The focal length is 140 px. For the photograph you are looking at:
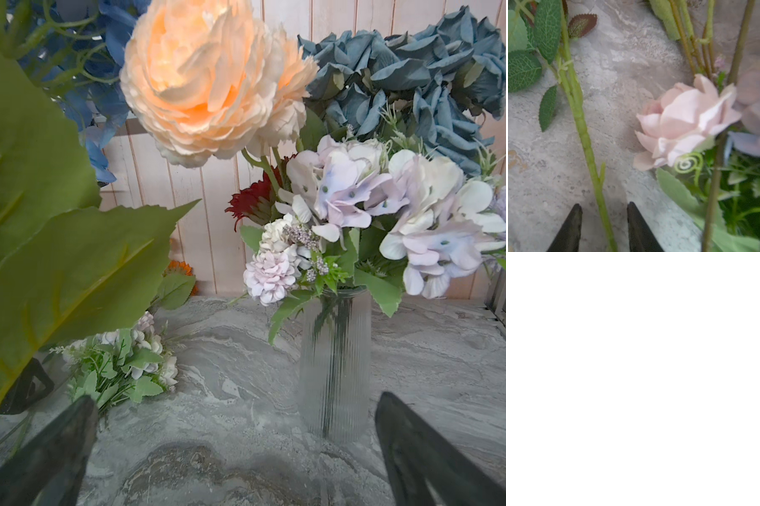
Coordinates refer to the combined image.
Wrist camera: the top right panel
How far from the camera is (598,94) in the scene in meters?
0.109

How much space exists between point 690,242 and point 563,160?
0.339 ft

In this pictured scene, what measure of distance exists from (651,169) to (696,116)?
0.052 meters

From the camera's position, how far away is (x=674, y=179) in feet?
0.294

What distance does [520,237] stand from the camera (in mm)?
79

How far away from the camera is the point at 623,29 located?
12.4cm

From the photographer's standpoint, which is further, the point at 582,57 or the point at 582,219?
the point at 582,57

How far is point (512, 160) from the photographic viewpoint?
86 mm

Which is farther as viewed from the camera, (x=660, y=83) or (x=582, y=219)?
(x=660, y=83)

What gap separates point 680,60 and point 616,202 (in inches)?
4.62

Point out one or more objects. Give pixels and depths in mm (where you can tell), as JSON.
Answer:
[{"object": "green stem", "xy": [580, 117]}, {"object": "pink rose", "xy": [686, 124], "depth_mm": 72}]

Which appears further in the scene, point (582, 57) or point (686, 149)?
point (582, 57)

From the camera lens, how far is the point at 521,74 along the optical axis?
92mm

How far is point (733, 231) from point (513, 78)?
165 millimetres

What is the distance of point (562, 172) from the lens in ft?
0.305

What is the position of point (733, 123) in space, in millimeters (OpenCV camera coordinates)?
(50, -1, 86)

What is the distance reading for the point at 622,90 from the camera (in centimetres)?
11.4

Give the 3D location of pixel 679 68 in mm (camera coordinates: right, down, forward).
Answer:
(36, -44, 129)
